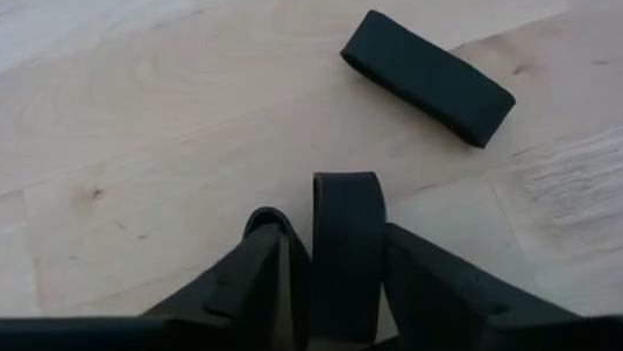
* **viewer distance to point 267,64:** 14.0 cm
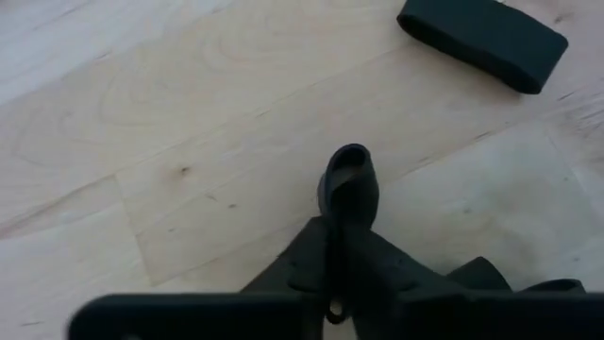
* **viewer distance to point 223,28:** 12.5 cm
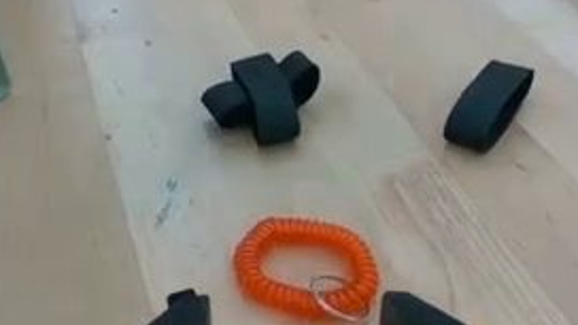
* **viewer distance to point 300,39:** 39.6 cm
